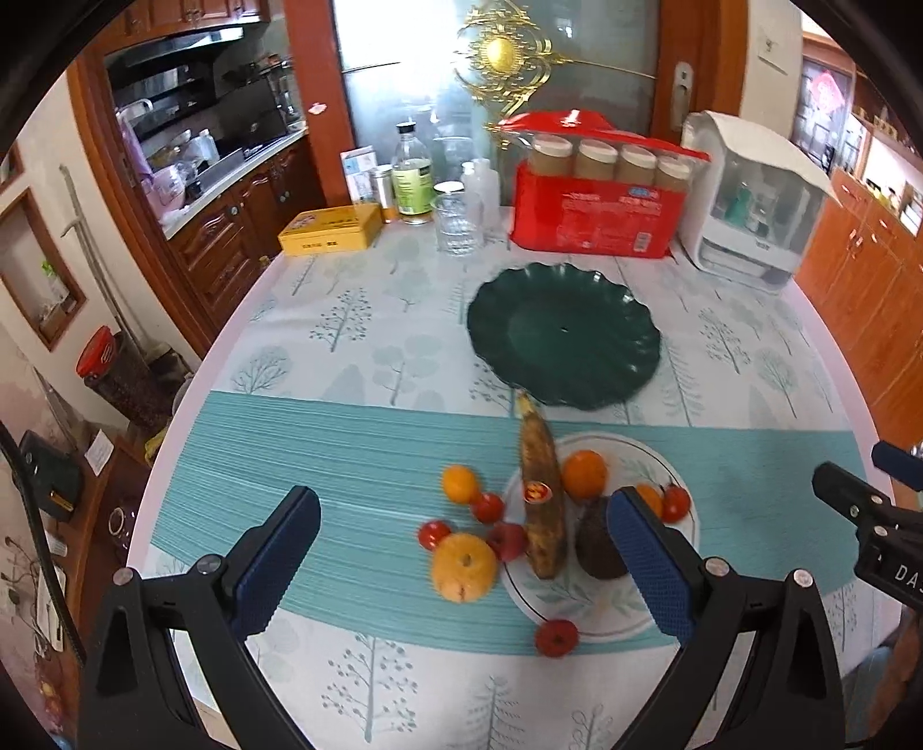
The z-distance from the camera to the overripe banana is 274 millimetres.
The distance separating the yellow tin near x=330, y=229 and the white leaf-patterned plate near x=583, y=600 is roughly 646 millimetres.
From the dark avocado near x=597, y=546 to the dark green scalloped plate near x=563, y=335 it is 264 millimetres.
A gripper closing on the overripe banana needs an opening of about 34 millimetres.
